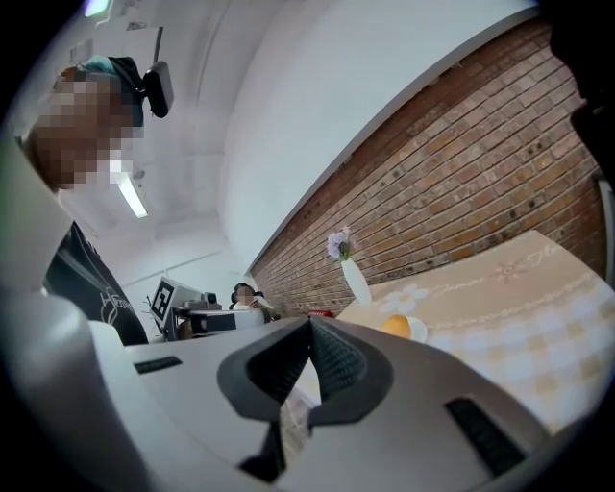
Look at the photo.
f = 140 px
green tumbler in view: No
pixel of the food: x=396, y=326
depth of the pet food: Not in view
